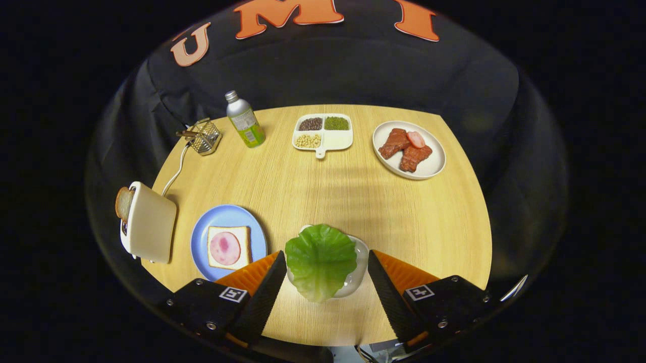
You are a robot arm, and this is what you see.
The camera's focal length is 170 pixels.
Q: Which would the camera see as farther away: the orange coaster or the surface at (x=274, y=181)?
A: no orange coaster visible
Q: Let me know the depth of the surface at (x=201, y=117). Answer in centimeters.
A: 73.1 centimeters
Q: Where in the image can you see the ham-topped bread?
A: (x=228, y=247)
